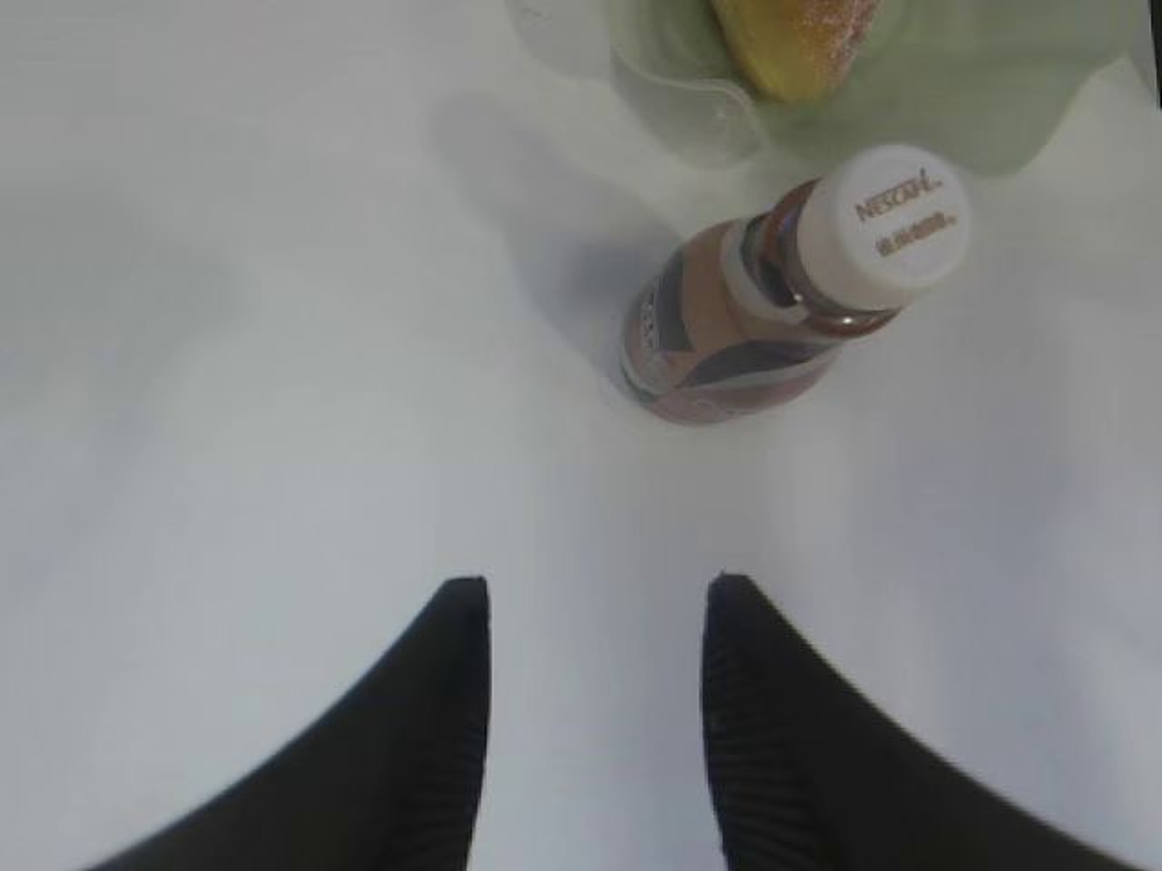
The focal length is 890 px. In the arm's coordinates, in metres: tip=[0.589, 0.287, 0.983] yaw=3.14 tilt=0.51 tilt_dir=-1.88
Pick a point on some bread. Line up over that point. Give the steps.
Bread: at (796, 46)
Going straight down, the gripper lands at: (495, 555)
Offset right in the image: about 0.100 m
Offset up in the image: about 0.179 m
Image right, in the arm's axes = (cos(yaw), sin(yaw)) = (cos(3.14), sin(3.14)) = (-1.000, 0.002)
Image up, in the arm's axes = (-sin(yaw), cos(yaw)) = (-0.002, -1.000)
Move = offset right * image right + offset up * image up = 0.100 * (-1.000, 0.002) + 0.179 * (-0.002, -1.000) = (-0.100, -0.179) m
Goal = tip + move = (0.589, 0.287) + (-0.100, -0.179) = (0.489, 0.108) m
Distance to move = sqrt((-0.100)^2 + (-0.179)^2) = 0.205 m
Lined up to begin with (within 0.02 m)? 0.205 >= 0.02, so no
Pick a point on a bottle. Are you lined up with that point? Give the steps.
Bottle: at (756, 303)
Going straight down, the gripper lands at: (495, 555)
Offset right in the image: about 0.056 m
Offset up in the image: about 0.068 m
Image right, in the arm's axes = (cos(yaw), sin(yaw)) = (cos(3.14), sin(3.14)) = (-1.000, 0.002)
Image up, in the arm's axes = (-sin(yaw), cos(yaw)) = (-0.002, -1.000)
Move = offset right * image right + offset up * image up = 0.056 * (-1.000, 0.002) + 0.068 * (-0.002, -1.000) = (-0.056, -0.068) m
Goal = tip + move = (0.589, 0.287) + (-0.056, -0.068) = (0.533, 0.219) m
Distance to move = sqrt((-0.056)^2 + (-0.068)^2) = 0.088 m
Lined up (within 0.02 m)? 0.088 >= 0.02, so no
